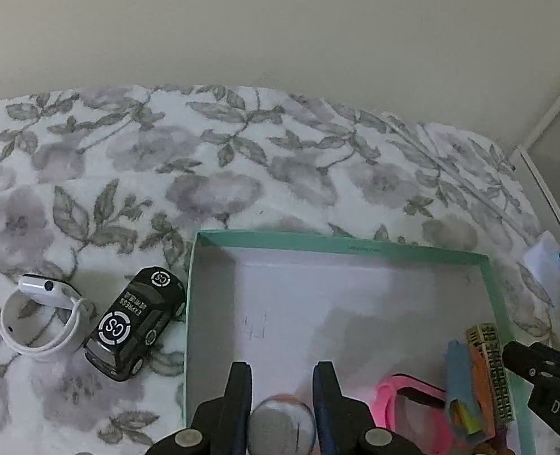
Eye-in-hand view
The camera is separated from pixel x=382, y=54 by 35 centimeters.
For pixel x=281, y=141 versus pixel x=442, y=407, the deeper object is pixel x=281, y=141.
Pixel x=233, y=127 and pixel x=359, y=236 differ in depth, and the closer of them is pixel x=359, y=236.
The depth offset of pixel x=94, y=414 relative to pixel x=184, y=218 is -9 centimeters.
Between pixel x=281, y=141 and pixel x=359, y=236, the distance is 12 centimeters.
